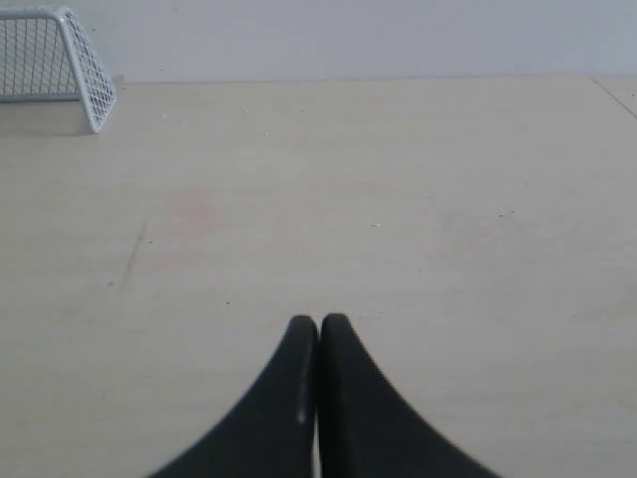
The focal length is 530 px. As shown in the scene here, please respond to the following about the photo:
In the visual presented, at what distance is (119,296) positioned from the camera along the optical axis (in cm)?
37.3

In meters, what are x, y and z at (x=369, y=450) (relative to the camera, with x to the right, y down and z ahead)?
(0.007, 0.027, 0.069)

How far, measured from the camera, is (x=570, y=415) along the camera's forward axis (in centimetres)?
29.4

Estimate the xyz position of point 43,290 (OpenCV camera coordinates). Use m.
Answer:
(-0.193, 0.036, 0.378)

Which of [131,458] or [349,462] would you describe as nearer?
[349,462]

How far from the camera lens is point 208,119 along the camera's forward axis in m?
0.59

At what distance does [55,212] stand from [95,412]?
0.702ft

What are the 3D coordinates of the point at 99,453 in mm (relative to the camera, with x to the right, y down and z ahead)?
(-114, 111, 284)

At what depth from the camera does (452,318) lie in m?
0.35

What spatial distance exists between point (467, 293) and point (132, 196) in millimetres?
295

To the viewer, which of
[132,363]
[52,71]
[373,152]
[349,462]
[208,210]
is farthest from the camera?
[52,71]

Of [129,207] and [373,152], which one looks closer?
[129,207]

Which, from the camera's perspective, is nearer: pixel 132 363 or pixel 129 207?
pixel 132 363

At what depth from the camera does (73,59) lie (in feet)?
1.68

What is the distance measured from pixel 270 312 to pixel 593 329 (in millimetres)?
208

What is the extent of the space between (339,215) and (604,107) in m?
0.36

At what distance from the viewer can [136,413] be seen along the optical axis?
30.1 centimetres

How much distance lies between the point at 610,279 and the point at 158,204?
0.36 meters

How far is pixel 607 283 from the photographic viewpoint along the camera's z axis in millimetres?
371

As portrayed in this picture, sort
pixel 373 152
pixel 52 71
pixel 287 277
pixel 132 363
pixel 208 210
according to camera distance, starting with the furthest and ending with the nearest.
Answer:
pixel 52 71
pixel 373 152
pixel 208 210
pixel 287 277
pixel 132 363

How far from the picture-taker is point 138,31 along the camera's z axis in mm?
621

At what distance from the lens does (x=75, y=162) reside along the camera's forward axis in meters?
0.52

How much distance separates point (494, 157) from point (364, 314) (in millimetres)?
247
